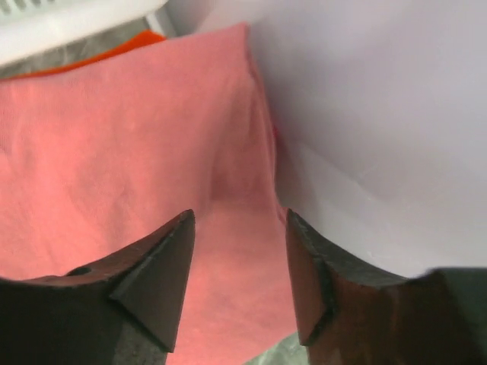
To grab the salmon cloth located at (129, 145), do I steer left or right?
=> left
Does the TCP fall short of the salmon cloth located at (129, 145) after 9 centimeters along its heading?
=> no
